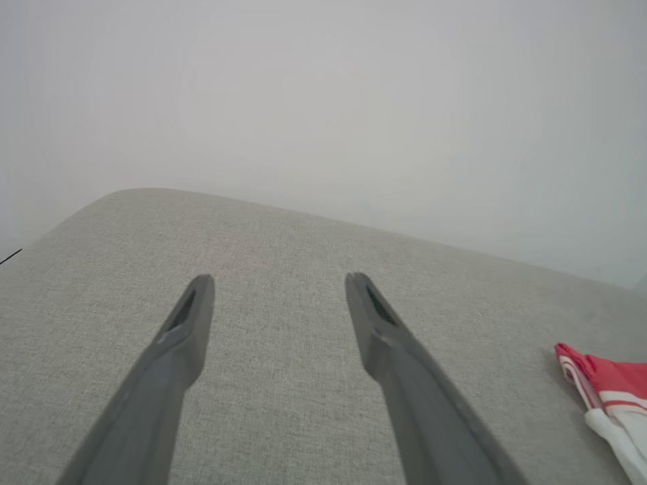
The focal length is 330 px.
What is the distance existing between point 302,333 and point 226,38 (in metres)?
0.478

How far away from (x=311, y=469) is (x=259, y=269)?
7.46 inches

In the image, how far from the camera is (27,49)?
49.0 centimetres

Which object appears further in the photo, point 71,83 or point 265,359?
point 71,83

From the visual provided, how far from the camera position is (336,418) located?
0.226 metres

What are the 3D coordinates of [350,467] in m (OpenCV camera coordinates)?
(0.015, 0.135, 0.202)

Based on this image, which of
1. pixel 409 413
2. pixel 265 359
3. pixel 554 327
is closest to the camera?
pixel 409 413

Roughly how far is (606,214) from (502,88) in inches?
13.31

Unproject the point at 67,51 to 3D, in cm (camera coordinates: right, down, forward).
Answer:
(-43.9, -33.1, 49.5)

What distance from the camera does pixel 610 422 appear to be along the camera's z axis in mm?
255

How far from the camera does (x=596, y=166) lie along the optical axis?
0.619m

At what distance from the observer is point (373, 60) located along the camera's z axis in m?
0.519

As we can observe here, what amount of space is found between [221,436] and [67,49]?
661 mm

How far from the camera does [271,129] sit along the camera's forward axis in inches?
22.62

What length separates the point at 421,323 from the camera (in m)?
0.318

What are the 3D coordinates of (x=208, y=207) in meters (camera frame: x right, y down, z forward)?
(-0.155, -0.047, 0.427)

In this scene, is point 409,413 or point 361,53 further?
point 361,53

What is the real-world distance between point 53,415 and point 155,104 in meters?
0.531

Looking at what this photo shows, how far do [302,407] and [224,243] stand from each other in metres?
0.203

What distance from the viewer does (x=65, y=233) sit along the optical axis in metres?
0.321

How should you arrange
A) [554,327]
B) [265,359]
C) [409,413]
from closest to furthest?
[409,413]
[265,359]
[554,327]

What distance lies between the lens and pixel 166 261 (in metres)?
0.317

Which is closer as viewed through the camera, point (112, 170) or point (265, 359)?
point (265, 359)
